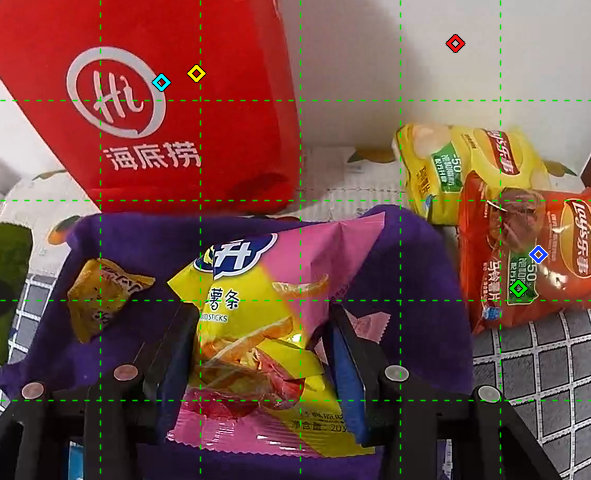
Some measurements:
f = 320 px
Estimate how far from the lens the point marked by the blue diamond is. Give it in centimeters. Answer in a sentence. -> That's 19.4 centimeters.
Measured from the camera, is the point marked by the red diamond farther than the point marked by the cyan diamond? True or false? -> true
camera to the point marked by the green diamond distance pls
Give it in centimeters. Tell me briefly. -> Depth: 19.8 centimeters.
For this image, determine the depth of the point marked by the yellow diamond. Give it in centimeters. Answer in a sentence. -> The depth is 17.5 centimeters.
